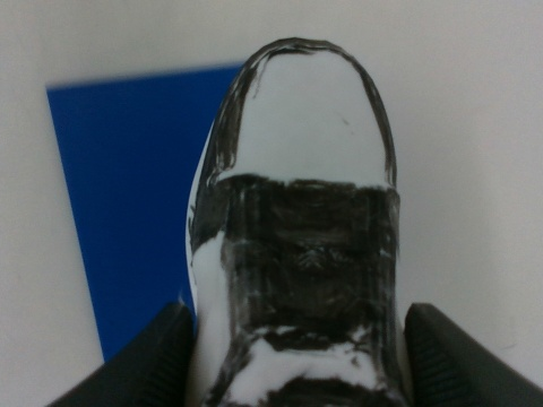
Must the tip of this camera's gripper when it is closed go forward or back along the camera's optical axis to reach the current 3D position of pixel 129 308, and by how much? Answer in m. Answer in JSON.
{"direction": "forward", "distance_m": 0.080}

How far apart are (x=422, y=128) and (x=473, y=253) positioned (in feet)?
0.207

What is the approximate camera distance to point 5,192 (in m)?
0.188

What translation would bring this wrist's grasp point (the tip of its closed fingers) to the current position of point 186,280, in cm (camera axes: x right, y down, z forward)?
(-4.0, -0.2, 8.4)

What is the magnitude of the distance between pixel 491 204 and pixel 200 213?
176 millimetres

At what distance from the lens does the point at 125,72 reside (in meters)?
0.198

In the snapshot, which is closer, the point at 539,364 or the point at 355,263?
the point at 355,263

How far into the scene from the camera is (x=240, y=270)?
0.091m

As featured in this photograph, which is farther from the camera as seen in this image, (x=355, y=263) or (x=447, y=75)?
(x=447, y=75)

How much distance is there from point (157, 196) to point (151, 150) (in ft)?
0.058

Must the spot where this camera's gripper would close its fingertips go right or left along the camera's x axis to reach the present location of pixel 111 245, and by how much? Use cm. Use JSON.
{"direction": "left", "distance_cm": 6.7}

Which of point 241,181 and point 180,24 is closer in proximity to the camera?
point 241,181

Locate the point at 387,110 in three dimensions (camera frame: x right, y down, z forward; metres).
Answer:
(0.051, -0.041, 0.228)

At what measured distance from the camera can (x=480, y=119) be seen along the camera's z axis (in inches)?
9.40

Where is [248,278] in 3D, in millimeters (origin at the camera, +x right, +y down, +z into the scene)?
(-4, 13, 90)

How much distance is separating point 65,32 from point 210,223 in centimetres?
13.1

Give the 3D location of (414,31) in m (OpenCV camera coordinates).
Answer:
(0.064, -0.077, 0.230)

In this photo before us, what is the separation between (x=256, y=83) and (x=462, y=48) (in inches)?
6.25

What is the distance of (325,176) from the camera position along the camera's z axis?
101mm

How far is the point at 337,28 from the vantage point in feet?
0.727

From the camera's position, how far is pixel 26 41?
0.623 feet

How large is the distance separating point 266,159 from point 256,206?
0.036ft

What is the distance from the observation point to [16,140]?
18.9 centimetres

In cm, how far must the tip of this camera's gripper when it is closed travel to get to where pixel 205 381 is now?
3.3

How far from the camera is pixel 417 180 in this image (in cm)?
23.2

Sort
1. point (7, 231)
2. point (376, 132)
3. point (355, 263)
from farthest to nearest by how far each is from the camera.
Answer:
point (376, 132) > point (7, 231) > point (355, 263)

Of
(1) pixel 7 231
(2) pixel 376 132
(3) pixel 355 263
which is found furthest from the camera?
(2) pixel 376 132
